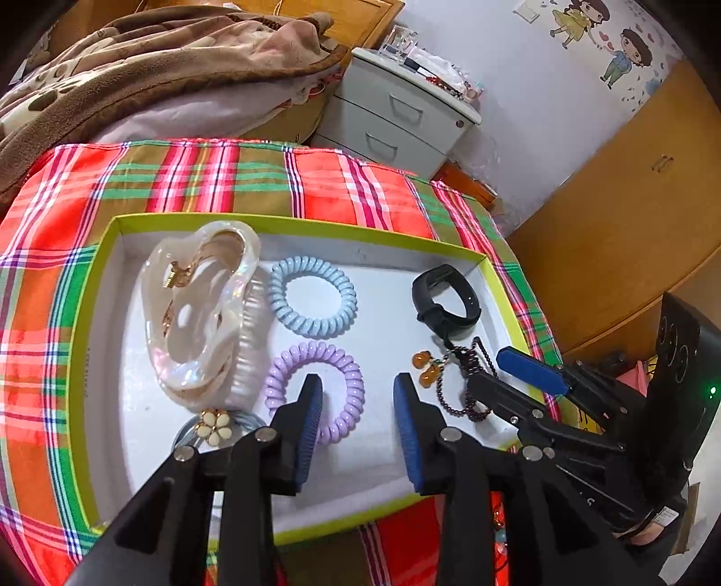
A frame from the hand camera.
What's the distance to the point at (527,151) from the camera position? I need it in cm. The point at (527,151) appears at a camera distance of 93.7 centimetres.
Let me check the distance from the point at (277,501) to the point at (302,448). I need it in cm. The direct distance between the point at (277,501) and the point at (302,448) works out to 5.6 centimetres.
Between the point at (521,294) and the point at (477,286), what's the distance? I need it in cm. The point at (521,294) and the point at (477,286) are 10.4 centimetres apart.
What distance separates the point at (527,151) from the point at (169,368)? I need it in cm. Straight-line distance, the point at (527,151) to the point at (169,368): 142.2 centimetres.
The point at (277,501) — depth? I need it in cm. Relative to the camera, the point at (277,501) sits at a depth of 10.4 centimetres.
